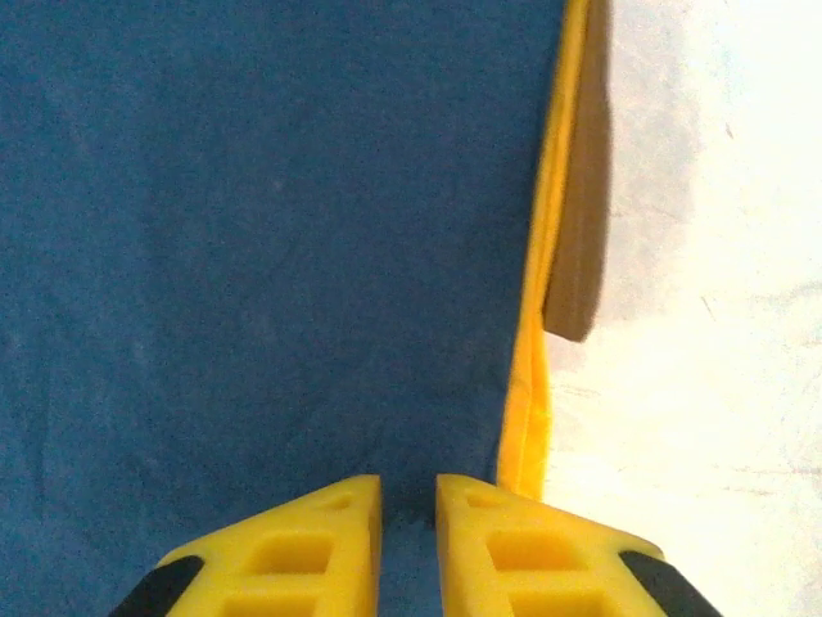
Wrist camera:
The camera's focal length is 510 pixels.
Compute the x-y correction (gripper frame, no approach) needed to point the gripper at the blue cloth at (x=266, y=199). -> 0.030 m to the left, 0.046 m up
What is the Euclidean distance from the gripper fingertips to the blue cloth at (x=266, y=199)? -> about 0.067 m
